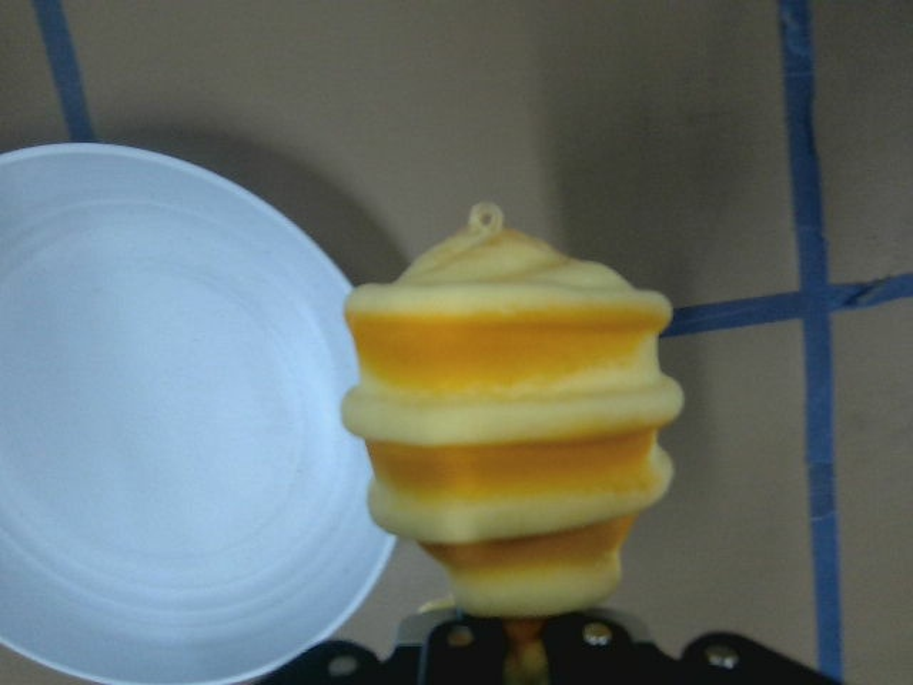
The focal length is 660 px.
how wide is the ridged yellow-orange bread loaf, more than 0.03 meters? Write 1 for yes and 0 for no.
1

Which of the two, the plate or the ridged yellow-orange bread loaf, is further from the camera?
the plate

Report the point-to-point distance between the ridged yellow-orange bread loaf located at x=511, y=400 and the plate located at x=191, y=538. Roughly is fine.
around 0.21 meters

